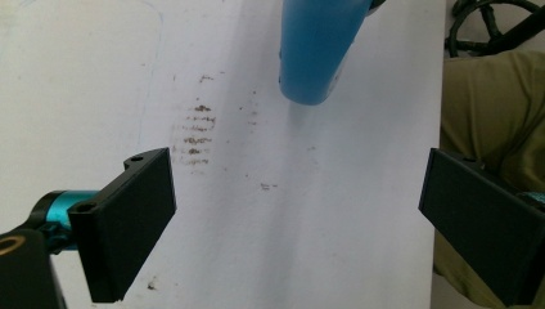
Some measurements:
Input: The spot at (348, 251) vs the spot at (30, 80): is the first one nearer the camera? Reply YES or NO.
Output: YES
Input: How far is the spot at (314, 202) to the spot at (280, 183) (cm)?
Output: Approx. 3.7 cm
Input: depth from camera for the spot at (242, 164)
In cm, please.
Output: Approx. 28.0 cm
